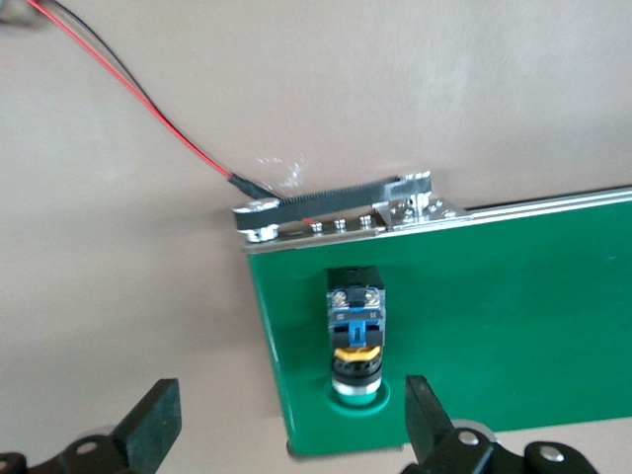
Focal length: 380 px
When the spot at pixel column 134, row 444 and the spot at pixel column 168, row 326 are compared by camera distance, the farther is the spot at pixel column 168, row 326.
When the spot at pixel column 256, row 19 and the spot at pixel column 264, row 435 are compared by camera distance, the farther is the spot at pixel column 264, row 435.
The z-distance from the camera to the spot at pixel column 97, row 76 is 0.258 m.
The picture puts the spot at pixel column 329, row 197 at a depth of 0.225 m.
Relative to the camera, the spot at pixel column 417, row 292 sits at a depth of 0.228 m.
A straight line from the spot at pixel column 417, row 292 to the spot at pixel column 134, row 444 would be 0.164 m long.
Straight-line distance, the spot at pixel column 264, row 435 to the spot at pixel column 329, row 197: 0.239 m.
